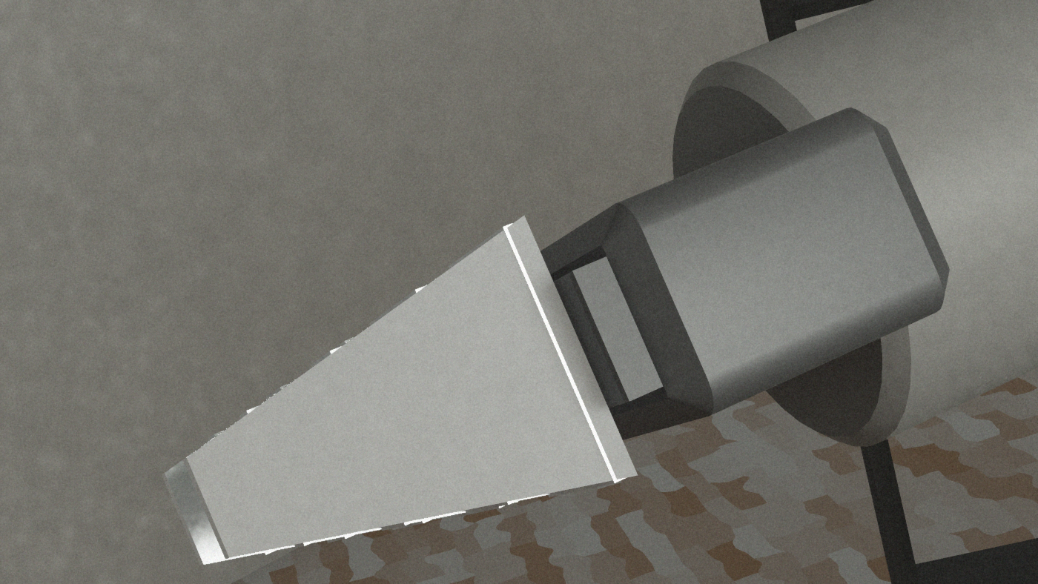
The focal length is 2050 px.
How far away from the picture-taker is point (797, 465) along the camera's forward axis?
3.404 metres

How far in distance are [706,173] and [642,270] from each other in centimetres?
1.6

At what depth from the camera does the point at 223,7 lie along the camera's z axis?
3510 mm

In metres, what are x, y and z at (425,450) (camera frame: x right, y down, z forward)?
(-0.013, 0.021, 0.274)

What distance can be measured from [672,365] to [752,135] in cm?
6.5

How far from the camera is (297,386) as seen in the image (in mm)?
277

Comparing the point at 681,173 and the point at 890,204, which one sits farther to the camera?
the point at 681,173

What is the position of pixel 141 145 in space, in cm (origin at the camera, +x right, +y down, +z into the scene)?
(-62.8, -24.3, 341.3)

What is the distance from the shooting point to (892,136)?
11.87 inches

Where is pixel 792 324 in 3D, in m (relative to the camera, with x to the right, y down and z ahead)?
(0.035, 0.004, 0.265)

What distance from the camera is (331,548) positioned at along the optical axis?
3.590m

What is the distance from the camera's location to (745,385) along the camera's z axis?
263mm

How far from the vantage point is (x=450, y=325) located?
27.2 cm

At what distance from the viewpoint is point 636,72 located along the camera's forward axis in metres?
4.145

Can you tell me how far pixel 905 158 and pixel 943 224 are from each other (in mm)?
11

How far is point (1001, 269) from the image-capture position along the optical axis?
0.305 m

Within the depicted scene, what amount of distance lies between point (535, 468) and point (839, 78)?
81 millimetres

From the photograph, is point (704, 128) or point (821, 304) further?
point (704, 128)

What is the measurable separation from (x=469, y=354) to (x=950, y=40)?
0.313ft

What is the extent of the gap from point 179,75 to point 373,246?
0.498m

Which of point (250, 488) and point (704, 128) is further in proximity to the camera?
point (704, 128)
